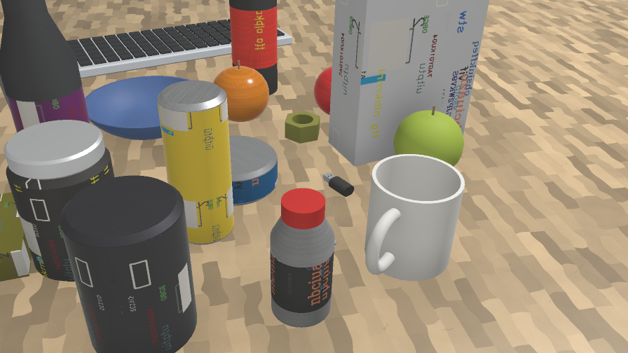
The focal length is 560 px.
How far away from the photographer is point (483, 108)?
73.9 cm

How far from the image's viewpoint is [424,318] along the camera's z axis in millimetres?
423

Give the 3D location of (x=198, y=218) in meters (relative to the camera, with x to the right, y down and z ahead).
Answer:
(-0.097, 0.035, 0.468)

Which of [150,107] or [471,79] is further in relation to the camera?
[150,107]

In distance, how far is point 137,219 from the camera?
33.5cm

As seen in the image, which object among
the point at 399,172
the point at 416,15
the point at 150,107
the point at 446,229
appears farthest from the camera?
the point at 150,107

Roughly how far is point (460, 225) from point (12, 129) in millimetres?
516

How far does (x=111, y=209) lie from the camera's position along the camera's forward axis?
34.3cm

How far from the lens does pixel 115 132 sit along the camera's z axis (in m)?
0.605

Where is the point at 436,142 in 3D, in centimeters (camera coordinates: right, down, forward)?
(12.0, -3.3, 55.0)

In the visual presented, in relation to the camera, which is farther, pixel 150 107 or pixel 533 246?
pixel 150 107

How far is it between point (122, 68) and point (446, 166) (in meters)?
0.534

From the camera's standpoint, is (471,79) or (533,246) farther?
(471,79)

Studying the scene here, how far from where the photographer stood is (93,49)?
2.746 ft

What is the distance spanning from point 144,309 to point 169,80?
42.2 cm

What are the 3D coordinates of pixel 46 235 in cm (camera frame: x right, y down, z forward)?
(-19.7, 4.4, 41.3)

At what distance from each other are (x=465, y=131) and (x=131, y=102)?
1.356 ft

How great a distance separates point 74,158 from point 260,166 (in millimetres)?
183

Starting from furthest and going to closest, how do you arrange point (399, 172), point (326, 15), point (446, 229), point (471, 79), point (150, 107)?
1. point (326, 15)
2. point (150, 107)
3. point (471, 79)
4. point (399, 172)
5. point (446, 229)

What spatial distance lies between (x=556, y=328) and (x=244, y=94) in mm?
403

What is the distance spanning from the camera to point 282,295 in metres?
0.400

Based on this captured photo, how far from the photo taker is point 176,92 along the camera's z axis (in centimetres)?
43.3

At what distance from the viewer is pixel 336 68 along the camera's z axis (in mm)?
592
